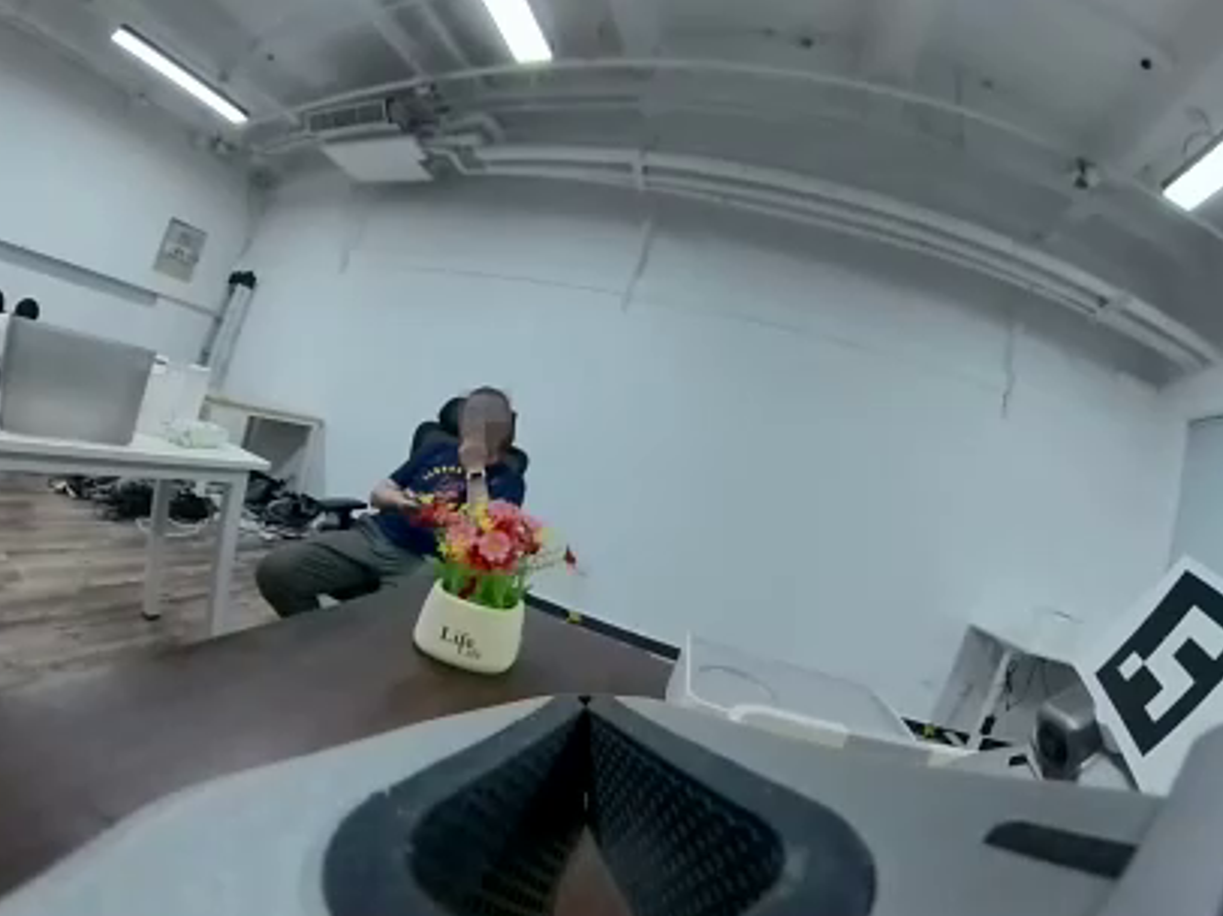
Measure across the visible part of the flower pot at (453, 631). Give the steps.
Physical size ≈ 11.6 cm
Edge pixels: (420, 618), (519, 644)
Size in the image = √((519 − 420)² + (644 − 618)²) = 102 px
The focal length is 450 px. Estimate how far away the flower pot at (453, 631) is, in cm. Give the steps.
Depth = focal length × physical size / size in the image = 450 × 11.6 / 102 = 51.2 cm
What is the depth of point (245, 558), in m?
2.112
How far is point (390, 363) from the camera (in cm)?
330.4
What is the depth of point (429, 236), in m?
3.307
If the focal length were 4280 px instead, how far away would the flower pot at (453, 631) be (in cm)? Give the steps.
Depth = focal length × physical size / size in the image = 4280 × 11.6 / 102 = 486.7 cm
